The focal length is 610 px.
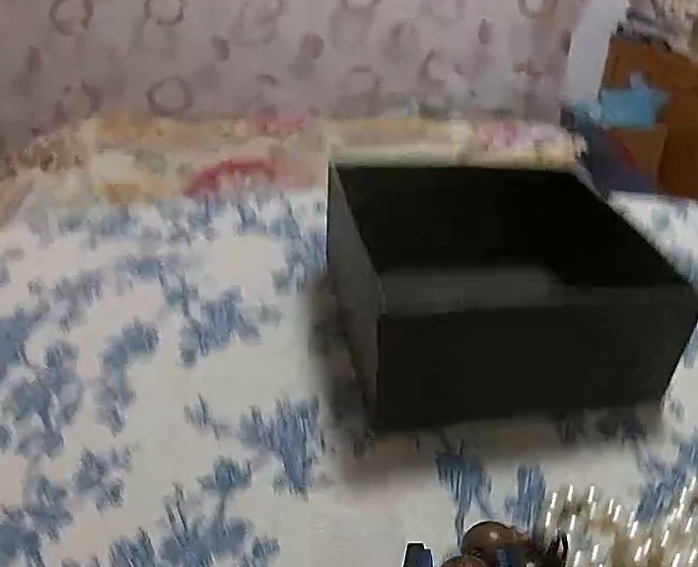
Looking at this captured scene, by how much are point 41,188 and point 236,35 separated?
3.563ft

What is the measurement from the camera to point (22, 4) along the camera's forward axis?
169.0cm

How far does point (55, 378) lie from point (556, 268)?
0.828 ft

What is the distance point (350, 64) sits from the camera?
6.694 ft

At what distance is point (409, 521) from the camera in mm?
182

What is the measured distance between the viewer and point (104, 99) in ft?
6.338

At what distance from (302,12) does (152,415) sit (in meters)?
1.958

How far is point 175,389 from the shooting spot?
23.6cm

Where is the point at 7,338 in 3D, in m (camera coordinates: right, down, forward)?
(-0.171, 0.018, 0.268)

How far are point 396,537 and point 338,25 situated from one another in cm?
203.5

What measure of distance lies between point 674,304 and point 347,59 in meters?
1.999

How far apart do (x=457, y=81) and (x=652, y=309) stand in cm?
207.5

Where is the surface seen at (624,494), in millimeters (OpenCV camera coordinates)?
(97, 73, 190)

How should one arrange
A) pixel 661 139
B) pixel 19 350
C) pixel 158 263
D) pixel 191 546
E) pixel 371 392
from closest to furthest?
pixel 191 546 → pixel 371 392 → pixel 19 350 → pixel 158 263 → pixel 661 139

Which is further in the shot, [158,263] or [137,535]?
[158,263]

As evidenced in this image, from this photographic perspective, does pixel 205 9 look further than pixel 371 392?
Yes

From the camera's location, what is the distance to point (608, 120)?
179.4 cm

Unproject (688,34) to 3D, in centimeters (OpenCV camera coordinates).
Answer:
(106.7, -90.7, 169.9)

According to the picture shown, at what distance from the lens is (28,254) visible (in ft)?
1.109

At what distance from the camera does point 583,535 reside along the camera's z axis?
0.529 ft

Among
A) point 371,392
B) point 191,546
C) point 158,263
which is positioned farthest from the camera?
point 158,263

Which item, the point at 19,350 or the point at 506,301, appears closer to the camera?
the point at 506,301

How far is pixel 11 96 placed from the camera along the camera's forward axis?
1.836 meters
